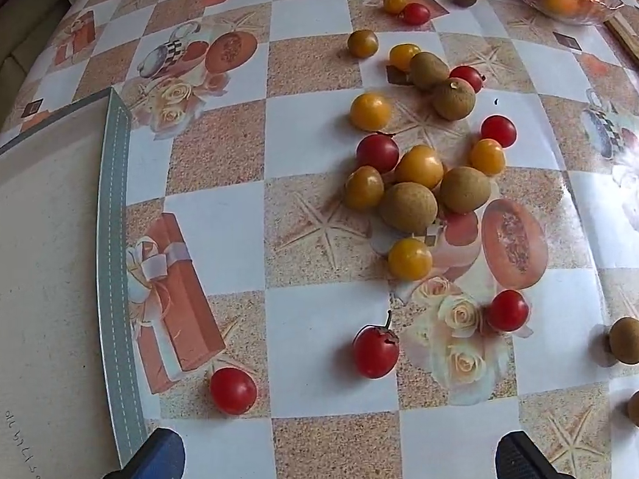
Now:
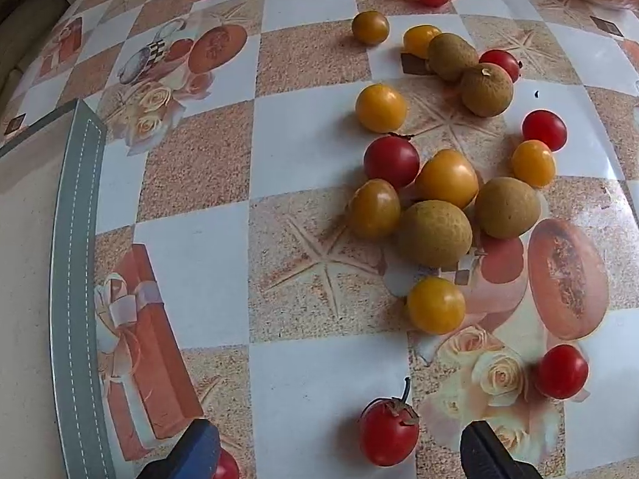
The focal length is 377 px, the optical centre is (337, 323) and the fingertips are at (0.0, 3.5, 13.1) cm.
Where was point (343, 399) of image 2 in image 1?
[339, 330]
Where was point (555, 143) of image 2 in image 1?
[506, 141]
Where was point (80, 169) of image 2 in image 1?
[115, 149]
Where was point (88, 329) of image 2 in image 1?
[123, 282]
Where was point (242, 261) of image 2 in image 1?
[259, 226]
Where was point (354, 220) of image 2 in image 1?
[348, 196]
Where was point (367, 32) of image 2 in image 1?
[360, 48]
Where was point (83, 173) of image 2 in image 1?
[116, 153]
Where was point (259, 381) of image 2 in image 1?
[273, 318]
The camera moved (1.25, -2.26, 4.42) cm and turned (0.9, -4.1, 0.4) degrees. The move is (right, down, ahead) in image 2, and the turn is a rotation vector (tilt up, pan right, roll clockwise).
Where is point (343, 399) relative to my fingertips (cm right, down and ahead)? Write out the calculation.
Same point in image 1: (339, 330)
Lens distortion: small
With the camera's turn undone = (339, 330) rotated by (-0.9, 4.1, -0.4) degrees = (366, 336)
Parallax in y = 336 - 399 = -63 px
Pixels from centre = 336 - 323 = 13 px
Depth = (focal length * move down - pixels from centre * move ahead) / parallax = (377 * (-2.26) - 13 * 4.42) / (-63) = (-852.02 - 57.46) / (-63) = -909.48 / (-63) = 14.4 cm
Right of the camera = (x - centre x) * depth / focal length = (343 - 337) * 14.4 / 377 = 0.2 cm
Down from the camera = (y - centre y) * depth / focal length = (399 - 323) * 14.4 / 377 = 2.9 cm
Offset = (right, down, depth) - fingertips = (0.2, 2.9, 14.4) - (0.0, 3.5, 13.1) = (0.2, -0.6, 1.3) cm
Is that point where the fingertips would close? maybe
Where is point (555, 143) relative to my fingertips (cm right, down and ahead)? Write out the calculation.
Same point in image 1: (506, 141)
Lens distortion: too large to triangulate
Depth by eye ≈ 13.6 cm
Right of the camera ≈ 9.9 cm
Down from the camera ≈ -8.2 cm
Offset = (right, down, depth) - fingertips = (9.9, -8.2, 13.6) - (0.0, 3.5, 13.1) = (9.9, -11.7, 0.5) cm
Is that point where the fingertips would close? no
